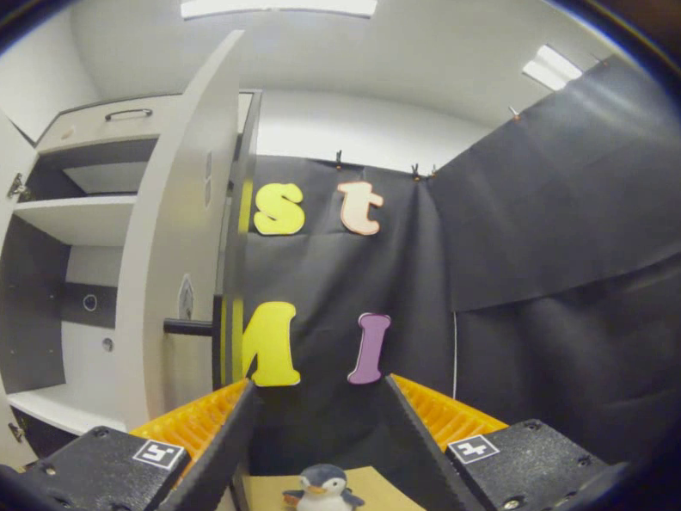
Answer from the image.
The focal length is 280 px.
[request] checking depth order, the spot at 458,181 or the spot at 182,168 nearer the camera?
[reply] the spot at 182,168
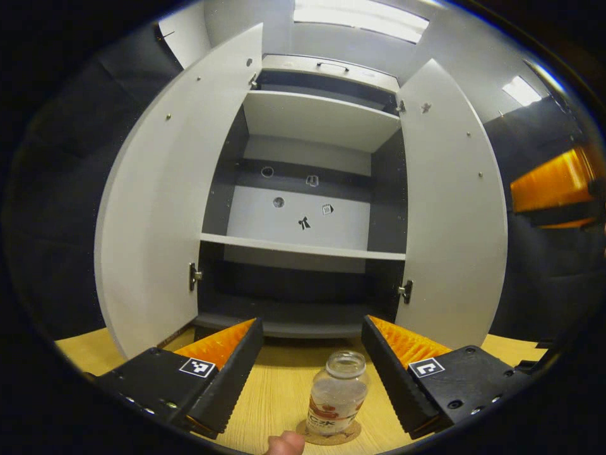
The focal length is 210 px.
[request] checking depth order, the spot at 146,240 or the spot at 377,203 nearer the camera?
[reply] the spot at 146,240
